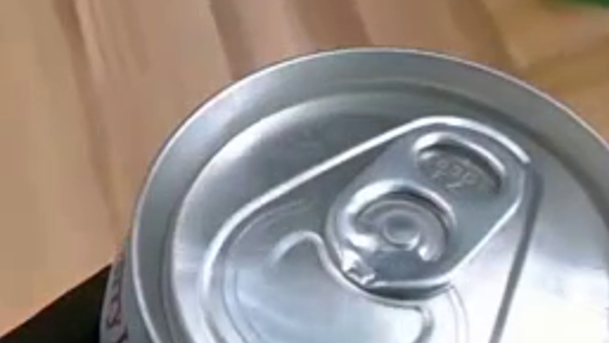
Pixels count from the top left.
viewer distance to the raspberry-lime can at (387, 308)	3 inches
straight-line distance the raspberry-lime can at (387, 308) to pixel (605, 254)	1 inch
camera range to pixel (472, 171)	3 inches
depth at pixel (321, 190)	3 inches
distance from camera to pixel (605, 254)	3 inches
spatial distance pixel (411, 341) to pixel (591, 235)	1 inch
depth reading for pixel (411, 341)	3 inches
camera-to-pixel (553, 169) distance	3 inches
